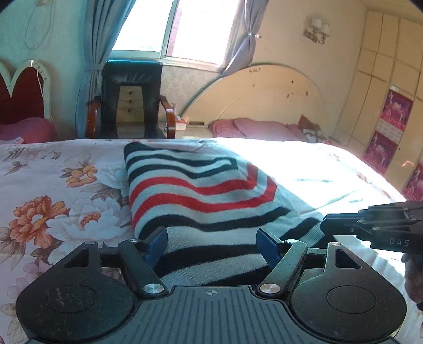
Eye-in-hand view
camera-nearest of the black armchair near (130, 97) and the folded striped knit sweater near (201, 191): The folded striped knit sweater.
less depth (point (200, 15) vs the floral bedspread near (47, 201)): The floral bedspread near (47, 201).
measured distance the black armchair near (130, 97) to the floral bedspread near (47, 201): 1267 mm.
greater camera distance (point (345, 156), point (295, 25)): Point (295, 25).
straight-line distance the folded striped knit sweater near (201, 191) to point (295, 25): 2094 mm.
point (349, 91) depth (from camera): 2197 mm.
